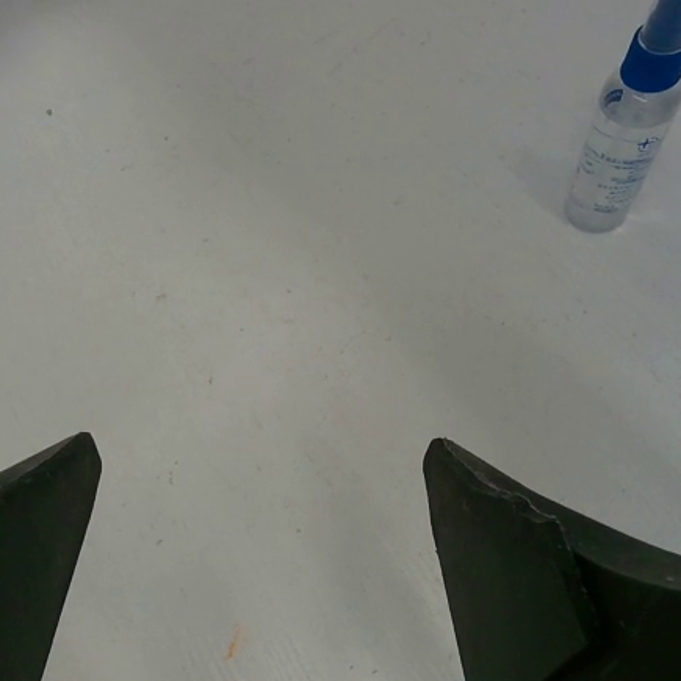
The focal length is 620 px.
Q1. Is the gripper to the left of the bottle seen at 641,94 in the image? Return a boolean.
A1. True

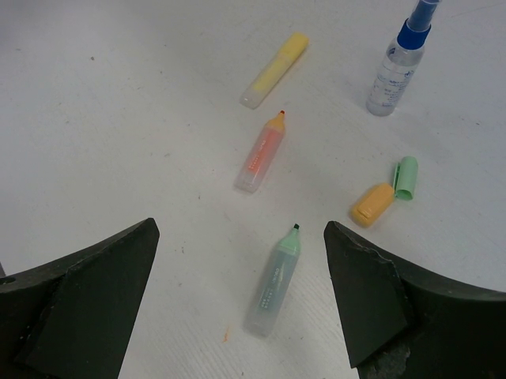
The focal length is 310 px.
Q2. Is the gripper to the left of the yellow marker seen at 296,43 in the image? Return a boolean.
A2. True

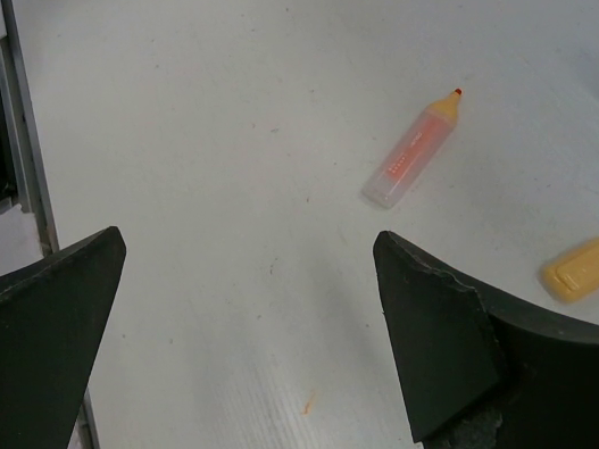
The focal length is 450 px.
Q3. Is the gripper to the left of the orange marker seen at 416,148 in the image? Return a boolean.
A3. True

